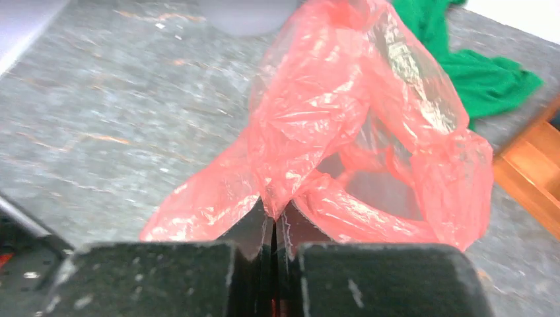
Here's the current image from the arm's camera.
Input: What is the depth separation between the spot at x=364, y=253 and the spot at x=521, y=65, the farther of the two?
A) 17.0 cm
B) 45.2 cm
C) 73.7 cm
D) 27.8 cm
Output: B
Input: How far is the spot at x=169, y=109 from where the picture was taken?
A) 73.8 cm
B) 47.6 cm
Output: B
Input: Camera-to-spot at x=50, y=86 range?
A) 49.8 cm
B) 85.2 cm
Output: A
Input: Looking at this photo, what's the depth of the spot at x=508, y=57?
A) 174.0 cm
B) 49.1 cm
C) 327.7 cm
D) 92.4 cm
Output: B
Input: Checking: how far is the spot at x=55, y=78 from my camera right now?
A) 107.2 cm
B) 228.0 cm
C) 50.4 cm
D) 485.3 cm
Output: C
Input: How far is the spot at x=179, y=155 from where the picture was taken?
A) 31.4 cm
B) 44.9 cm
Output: B
